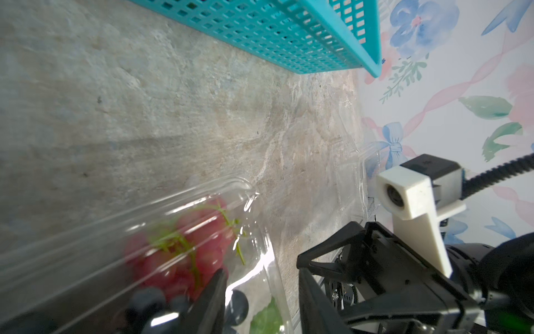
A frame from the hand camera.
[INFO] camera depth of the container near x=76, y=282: 10.5 centimeters.
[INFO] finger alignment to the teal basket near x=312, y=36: Right by 4.1 centimeters and up by 11.1 centimeters.
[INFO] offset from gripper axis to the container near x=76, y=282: Left by 10.5 centimeters and down by 1.2 centimeters.
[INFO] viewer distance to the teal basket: 15.7 centimeters.
